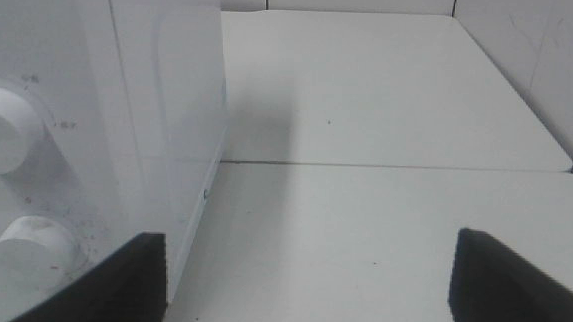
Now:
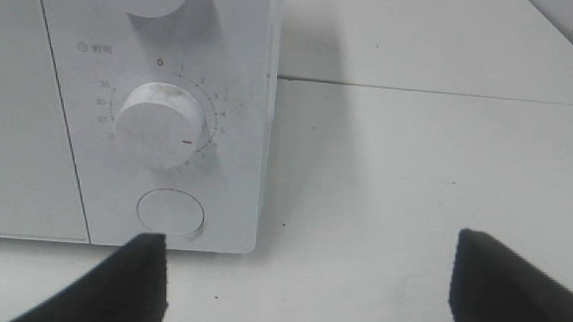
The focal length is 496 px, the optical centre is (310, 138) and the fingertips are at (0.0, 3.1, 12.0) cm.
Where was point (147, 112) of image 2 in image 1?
[13, 247]
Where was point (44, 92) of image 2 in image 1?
out of view
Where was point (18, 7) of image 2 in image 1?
out of view
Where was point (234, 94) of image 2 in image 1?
[98, 221]
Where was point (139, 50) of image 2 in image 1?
[8, 193]
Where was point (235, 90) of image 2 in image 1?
[98, 218]
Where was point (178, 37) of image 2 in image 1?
[39, 180]
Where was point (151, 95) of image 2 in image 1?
[19, 231]
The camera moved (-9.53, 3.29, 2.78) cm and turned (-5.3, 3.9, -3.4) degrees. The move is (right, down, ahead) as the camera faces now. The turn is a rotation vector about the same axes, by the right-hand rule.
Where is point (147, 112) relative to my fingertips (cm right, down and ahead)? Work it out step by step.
Match in image 1: (13, 247)
Lens distortion: small
Without the rotation = (13, 247) rotated by (5.3, -3.9, 3.4) degrees = (-35, 184)
Disparity in x = -35 - 147 = -182 px
Pixels from centre = -35 - 310 = -345 px
Depth = (focal length * move right - pixels from centre * move ahead) / disparity = (496 * (-9.53) - (-345) * 2.78) / (-182) = (-4726.88 - (-959.1)) / (-182) = -3767.78 / (-182) = 20.7 cm
Right of the camera = (x - centre x) * depth / focal length = (147 - 310) * 20.7 / 496 = -6.8 cm
Down from the camera = (y - centre y) * depth / focal length = (112 - 138) * 20.7 / 496 = -1.1 cm
Offset = (right, down, depth) - fingertips = (-6.8, -1.1, 20.7) - (0.0, 3.1, 12.0) = (-6.8, -4.2, 8.7) cm
Between the fingers? no
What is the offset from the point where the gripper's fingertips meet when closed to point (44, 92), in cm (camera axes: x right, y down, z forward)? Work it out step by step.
Match in image 1: out of view, so can't triangulate
Estimated depth ~ 22.8 cm
Right of the camera = (x - centre x) * depth / focal length = (44 - 310) * 22.8 / 496 = -12.2 cm
Down from the camera = (y - centre y) * depth / focal length = (92 - 138) * 22.8 / 496 = -2.1 cm
Offset = (right, down, depth) - fingertips = (-12.2, -2.1, 22.8) - (0.0, 3.1, 12.0) = (-12.2, -5.2, 10.8) cm
Between the fingers? no
